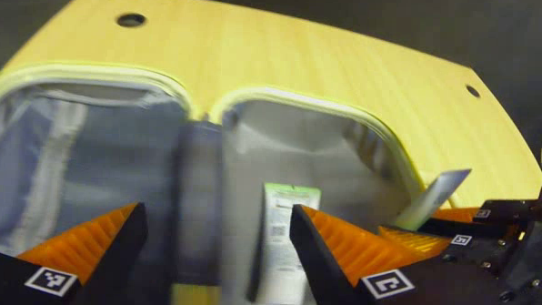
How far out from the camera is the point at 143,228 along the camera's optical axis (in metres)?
0.143

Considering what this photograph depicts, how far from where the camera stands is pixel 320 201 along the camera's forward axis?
1.032 ft

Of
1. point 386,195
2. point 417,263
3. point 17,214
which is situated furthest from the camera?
point 386,195

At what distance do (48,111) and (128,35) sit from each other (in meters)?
0.248

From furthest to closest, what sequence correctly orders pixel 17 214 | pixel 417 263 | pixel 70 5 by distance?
pixel 70 5 > pixel 17 214 > pixel 417 263

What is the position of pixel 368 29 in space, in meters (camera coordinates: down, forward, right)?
(-0.314, 0.612, 0.246)

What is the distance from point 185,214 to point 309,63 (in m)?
0.404

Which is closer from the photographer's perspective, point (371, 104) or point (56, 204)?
point (56, 204)

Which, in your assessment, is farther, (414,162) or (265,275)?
(414,162)

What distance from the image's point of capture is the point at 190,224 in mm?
189

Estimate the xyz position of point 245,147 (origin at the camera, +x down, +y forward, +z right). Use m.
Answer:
(-0.007, 0.329, -0.029)

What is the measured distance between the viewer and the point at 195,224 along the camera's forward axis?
0.191 metres

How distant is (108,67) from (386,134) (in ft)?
1.064

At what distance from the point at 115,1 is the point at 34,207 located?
0.508 metres

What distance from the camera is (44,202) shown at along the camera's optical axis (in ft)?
0.623

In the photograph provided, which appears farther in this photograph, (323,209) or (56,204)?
(323,209)

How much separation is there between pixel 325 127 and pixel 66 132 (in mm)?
282

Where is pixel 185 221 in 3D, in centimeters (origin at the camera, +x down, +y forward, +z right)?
(5.6, 19.0, -5.6)

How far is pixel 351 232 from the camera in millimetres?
125

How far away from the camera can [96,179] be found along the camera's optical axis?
0.218 meters

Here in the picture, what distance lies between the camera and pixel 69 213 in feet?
0.637

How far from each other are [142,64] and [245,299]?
1.226 feet

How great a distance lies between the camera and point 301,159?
0.342m
